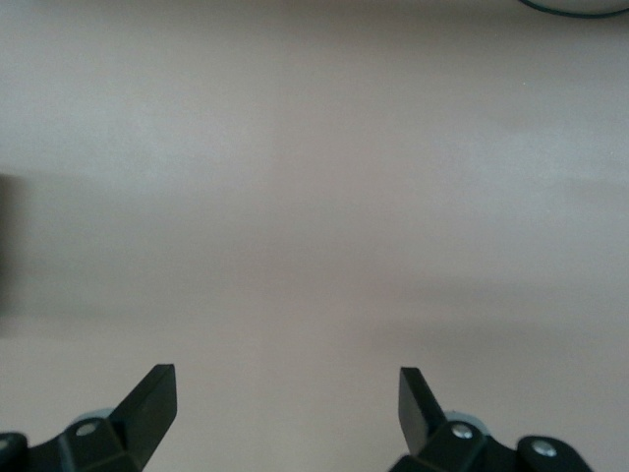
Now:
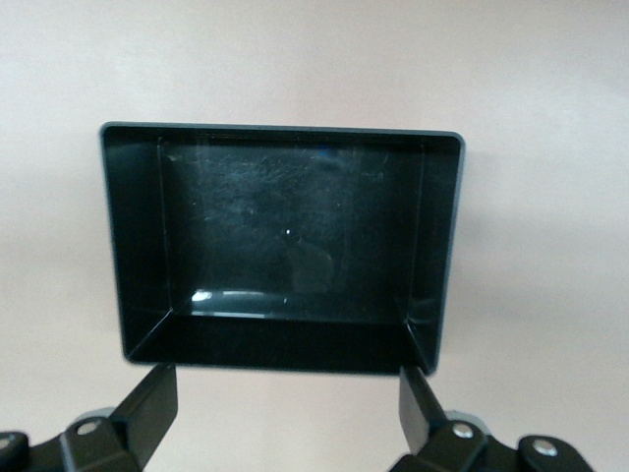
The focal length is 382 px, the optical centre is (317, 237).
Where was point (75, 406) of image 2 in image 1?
[92, 406]
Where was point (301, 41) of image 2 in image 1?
[275, 100]
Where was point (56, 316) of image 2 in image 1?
[80, 324]
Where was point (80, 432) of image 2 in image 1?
on the gripper
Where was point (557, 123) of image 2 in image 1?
[466, 150]
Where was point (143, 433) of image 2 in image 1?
on the gripper
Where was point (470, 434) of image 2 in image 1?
on the gripper
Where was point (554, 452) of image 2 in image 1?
on the gripper
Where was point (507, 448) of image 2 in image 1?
on the gripper
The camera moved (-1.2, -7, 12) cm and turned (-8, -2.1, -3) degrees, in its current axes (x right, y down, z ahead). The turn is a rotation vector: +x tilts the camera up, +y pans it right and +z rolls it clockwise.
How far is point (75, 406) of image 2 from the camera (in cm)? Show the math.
In image 1: (92, 406)
Lens distortion: small
Without the rotation = (92, 406) rotated by (8, 2.1, 3) degrees = (114, 332)
Disparity in y = 332 - 406 = -74 px
Pixels from centre = 332 - 237 = 95 px
Depth = (focal length * move down - pixels from centre * move ahead) / disparity = (382 * (-7) - 95 * 12) / (-74) = (-2674 - 1140) / (-74) = -3814 / (-74) = 51.5 cm
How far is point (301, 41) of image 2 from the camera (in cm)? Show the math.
In image 1: (275, 100)
Lens distortion: small
Without the rotation = (275, 100) rotated by (8, 2.1, 3) degrees = (296, 35)
Disparity in y = 35 - 41 = -6 px, too small to triangulate
Depth: about 39.9 cm
